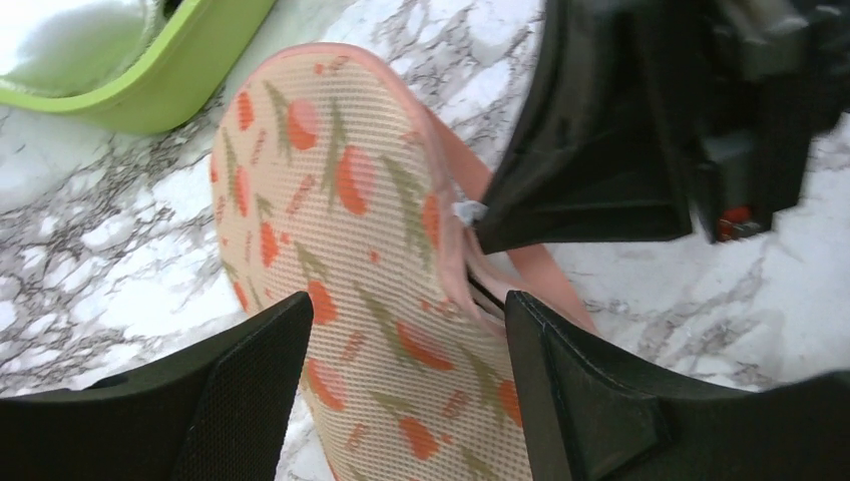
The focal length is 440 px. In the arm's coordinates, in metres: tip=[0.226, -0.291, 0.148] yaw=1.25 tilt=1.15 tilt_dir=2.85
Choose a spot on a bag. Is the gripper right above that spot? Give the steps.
Bag: pixel (344, 215)
Going straight down, the gripper lands at: (413, 308)
Offset right in the image ≈ -0.030 m
Offset up in the image ≈ 0.041 m
Image right, in the arm's axes = (cos(yaw), sin(yaw)) = (cos(1.25), sin(1.25)) = (0.315, 0.949)
Image up, in the arm's axes = (-sin(yaw), cos(yaw)) = (-0.949, 0.315)
Move = offset right × image right + offset up × image up = -0.030 × (0.315, 0.949) + 0.041 × (-0.949, 0.315) = (-0.048, -0.016) m
Target = tip + move = (0.226, -0.291) + (-0.048, -0.016) = (0.178, -0.307) m
Distance to move = √((-0.048)² + (-0.016)²) = 0.051 m
Lined up (within 0.02 m)? 0.051 ≥ 0.02, so no
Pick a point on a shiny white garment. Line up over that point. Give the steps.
Shiny white garment: pixel (72, 40)
Going straight down, the gripper lands at: (413, 308)
Offset right in the image ≈ -0.227 m
Offset up in the image ≈ 0.181 m
Image right, in the arm's axes = (cos(yaw), sin(yaw)) = (cos(1.25), sin(1.25)) = (0.315, 0.949)
Image up, in the arm's axes = (-sin(yaw), cos(yaw)) = (-0.949, 0.315)
Move = offset right × image right + offset up × image up = -0.227 × (0.315, 0.949) + 0.181 × (-0.949, 0.315) = (-0.243, -0.158) m
Target = tip + move = (0.226, -0.291) + (-0.243, -0.158) = (-0.017, -0.449) m
Distance to move = √((-0.243)² + (-0.158)²) = 0.290 m
Already lined up (within 0.02 m)? 0.290 ≥ 0.02, so no
